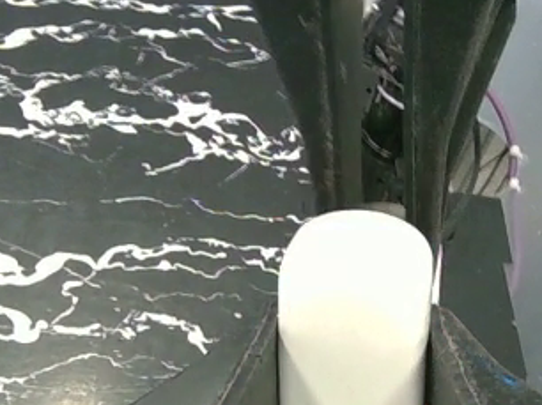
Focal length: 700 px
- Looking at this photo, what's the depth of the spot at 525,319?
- The spot at 525,319 is at a depth of 47.5 cm.
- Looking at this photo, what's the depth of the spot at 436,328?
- The spot at 436,328 is at a depth of 11.9 cm.
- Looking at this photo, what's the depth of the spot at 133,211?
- The spot at 133,211 is at a depth of 49.3 cm.
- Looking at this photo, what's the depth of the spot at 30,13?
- The spot at 30,13 is at a depth of 60.8 cm.
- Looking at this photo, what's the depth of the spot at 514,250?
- The spot at 514,250 is at a depth of 51.3 cm.
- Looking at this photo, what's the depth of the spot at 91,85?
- The spot at 91,85 is at a depth of 56.4 cm.
